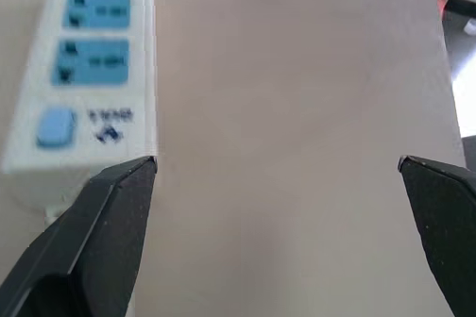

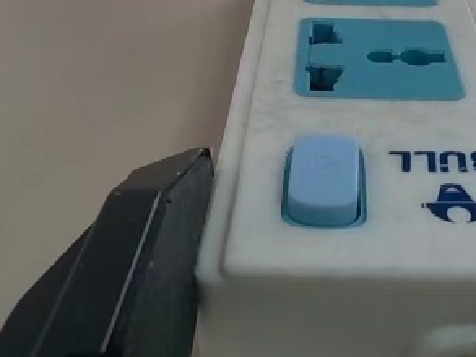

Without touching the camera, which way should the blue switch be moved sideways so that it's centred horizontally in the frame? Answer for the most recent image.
left
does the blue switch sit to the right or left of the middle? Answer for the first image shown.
left
